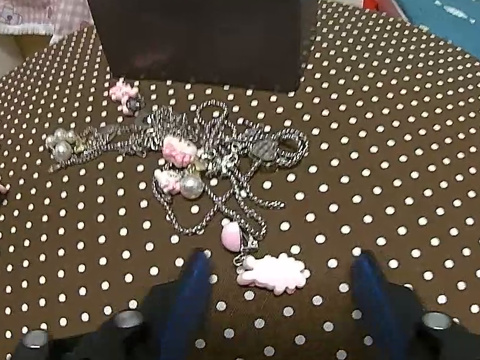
The big pearl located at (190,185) lies, in relation to the pale-pink cloud-shaped charm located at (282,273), on the left side of it in the image.
The way the pale-pink cloud-shaped charm must go, vertically in the frame, to land at the dark box located at (247,34) is up.
Seen from the camera, the offset of the big pearl located at (190,185) from the dark box located at (247,34) is 2.2 centimetres to the left, 8.2 centimetres down and 2.7 centimetres back.
